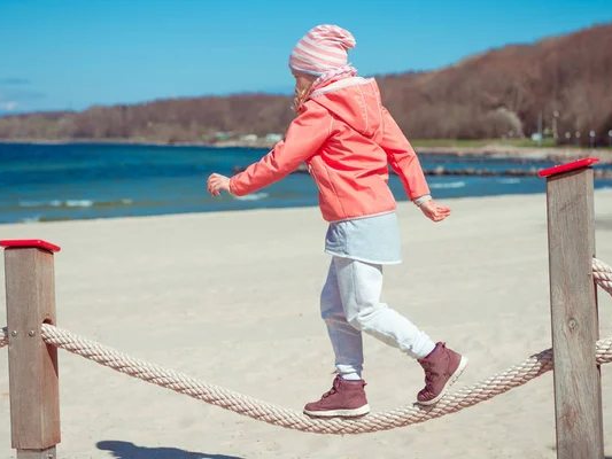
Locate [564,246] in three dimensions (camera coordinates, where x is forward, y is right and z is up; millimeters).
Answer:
(2961, 934, -60)

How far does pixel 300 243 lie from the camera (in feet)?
45.5

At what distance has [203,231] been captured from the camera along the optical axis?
16.7 metres

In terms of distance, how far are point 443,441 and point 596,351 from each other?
1815 mm

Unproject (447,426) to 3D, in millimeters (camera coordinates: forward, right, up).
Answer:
(4923, 847, -1181)

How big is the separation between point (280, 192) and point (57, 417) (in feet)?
115

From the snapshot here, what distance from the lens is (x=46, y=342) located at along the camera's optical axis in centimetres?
344

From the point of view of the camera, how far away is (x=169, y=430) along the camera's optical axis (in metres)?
5.03

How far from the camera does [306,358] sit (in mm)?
6473

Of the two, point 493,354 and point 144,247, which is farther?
point 144,247

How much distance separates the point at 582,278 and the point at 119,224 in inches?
659

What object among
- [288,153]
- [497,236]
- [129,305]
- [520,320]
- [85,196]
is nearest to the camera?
[288,153]

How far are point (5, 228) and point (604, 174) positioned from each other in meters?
35.7

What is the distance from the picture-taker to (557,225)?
2.96 m

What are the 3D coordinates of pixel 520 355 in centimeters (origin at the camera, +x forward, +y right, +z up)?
(631, 165, -97)

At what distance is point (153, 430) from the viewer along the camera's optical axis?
5.03 metres

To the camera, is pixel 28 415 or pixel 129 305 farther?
pixel 129 305

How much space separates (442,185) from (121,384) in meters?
39.6

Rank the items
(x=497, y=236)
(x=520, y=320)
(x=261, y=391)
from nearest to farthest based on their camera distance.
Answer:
(x=261, y=391), (x=520, y=320), (x=497, y=236)

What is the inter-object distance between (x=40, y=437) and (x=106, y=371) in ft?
9.68

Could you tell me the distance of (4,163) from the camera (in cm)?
7996

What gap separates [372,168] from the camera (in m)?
3.34
